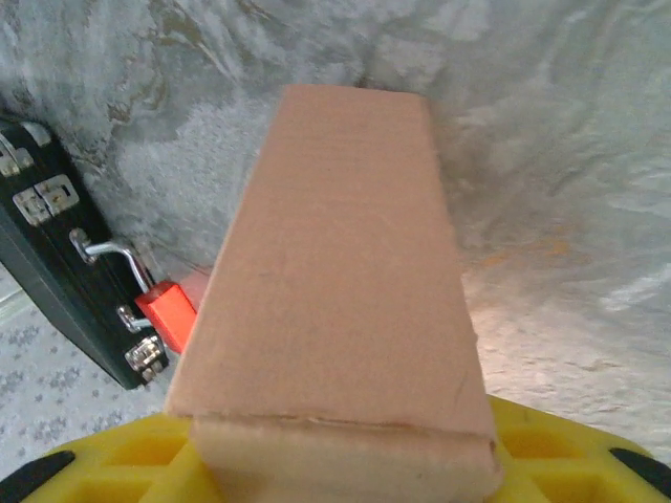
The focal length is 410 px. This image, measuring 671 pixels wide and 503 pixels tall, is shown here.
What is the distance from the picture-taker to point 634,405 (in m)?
0.139

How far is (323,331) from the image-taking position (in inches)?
2.60

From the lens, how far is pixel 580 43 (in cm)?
9.1

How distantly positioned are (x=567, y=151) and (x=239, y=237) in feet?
0.282

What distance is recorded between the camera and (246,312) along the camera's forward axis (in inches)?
2.70

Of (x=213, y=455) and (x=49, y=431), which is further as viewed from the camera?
(x=49, y=431)

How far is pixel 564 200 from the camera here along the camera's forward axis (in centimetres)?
11.3

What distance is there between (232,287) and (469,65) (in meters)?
0.085

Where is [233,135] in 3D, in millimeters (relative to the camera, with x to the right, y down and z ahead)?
(-47, -53, 186)

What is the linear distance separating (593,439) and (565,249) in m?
0.069

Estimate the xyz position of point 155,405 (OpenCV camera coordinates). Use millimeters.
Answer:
(-340, 287, 762)

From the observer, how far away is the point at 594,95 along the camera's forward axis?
0.311 feet

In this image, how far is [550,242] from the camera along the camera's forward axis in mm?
123

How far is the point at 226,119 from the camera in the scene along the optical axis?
0.182 meters

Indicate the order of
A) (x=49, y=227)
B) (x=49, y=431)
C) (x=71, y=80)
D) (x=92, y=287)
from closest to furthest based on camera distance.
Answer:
(x=71, y=80)
(x=49, y=227)
(x=92, y=287)
(x=49, y=431)

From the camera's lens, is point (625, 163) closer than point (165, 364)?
Yes

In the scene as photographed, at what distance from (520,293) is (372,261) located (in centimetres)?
8.7

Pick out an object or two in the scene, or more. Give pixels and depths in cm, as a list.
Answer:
- box (336, 283): 7.3 cm
- case (63, 283): 35.1 cm
